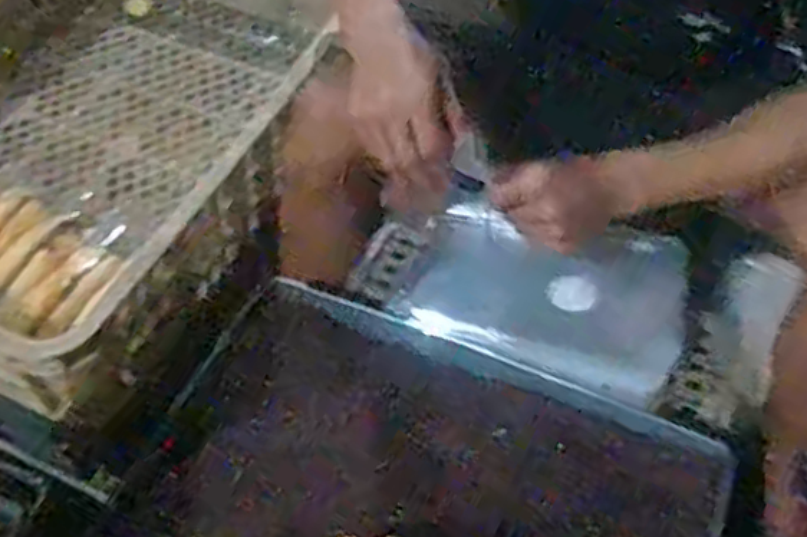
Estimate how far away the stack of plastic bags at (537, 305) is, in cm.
87.1
